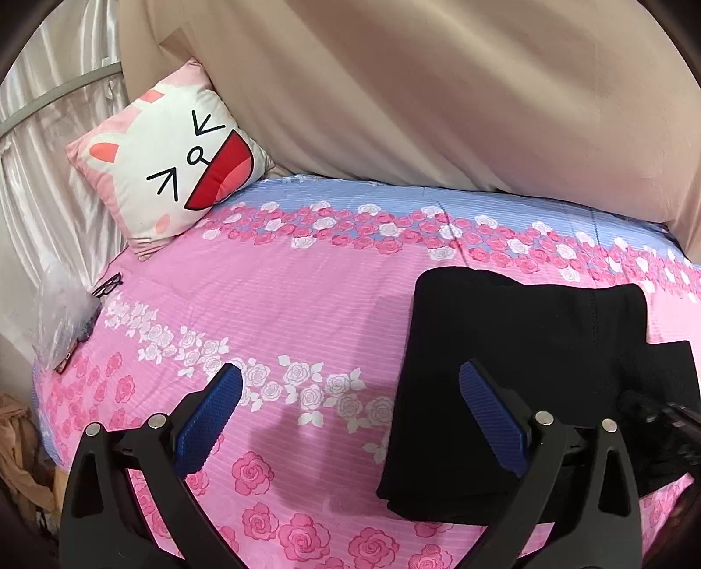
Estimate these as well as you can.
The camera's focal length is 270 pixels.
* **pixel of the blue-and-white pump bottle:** blue-and-white pump bottle not found
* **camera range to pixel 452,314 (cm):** 20.9
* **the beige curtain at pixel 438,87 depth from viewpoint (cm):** 28.0
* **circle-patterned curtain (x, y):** not in this picture
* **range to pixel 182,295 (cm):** 32.7
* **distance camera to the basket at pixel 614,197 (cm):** not visible
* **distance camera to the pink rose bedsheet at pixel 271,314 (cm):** 28.6
